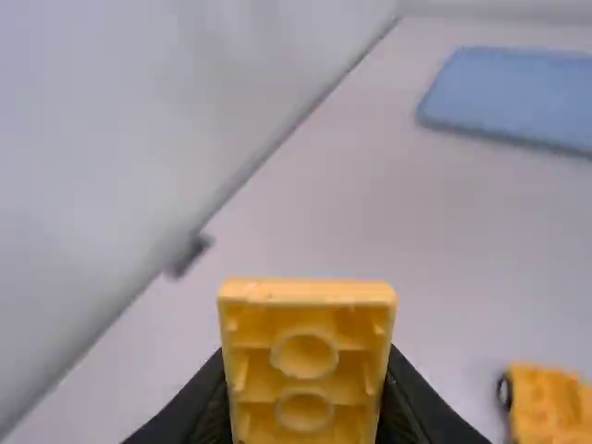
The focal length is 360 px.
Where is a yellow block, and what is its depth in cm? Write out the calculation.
Location: (307, 342)
Opposite edges: (224, 361), (387, 361)
Size in the image = 387 - 224 = 163 px
True size ≈ 3.2 cm
Depth = focal length * true size / size in the image = 360 * 3.2 / 163 = 7.1 cm
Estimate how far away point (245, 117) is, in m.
0.503
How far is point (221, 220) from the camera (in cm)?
47.0
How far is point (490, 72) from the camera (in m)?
0.636
